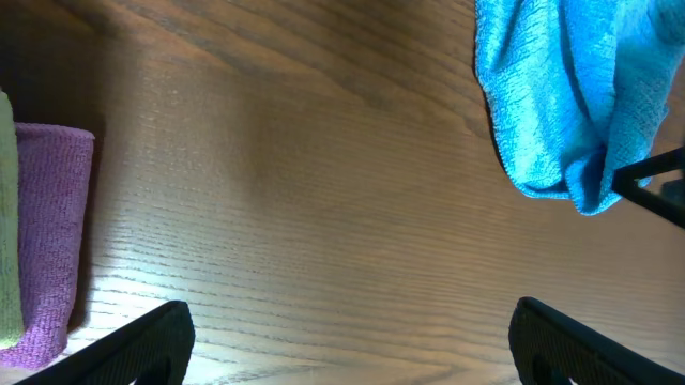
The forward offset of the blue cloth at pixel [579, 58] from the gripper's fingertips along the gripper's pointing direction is 216 millimetres.
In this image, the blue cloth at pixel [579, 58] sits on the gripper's right.
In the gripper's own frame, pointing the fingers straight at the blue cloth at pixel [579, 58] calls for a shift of 182 millimetres to the right and 49 millimetres up.
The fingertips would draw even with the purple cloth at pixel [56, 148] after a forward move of 85 millimetres.
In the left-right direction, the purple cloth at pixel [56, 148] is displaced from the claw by 137 millimetres to the left.
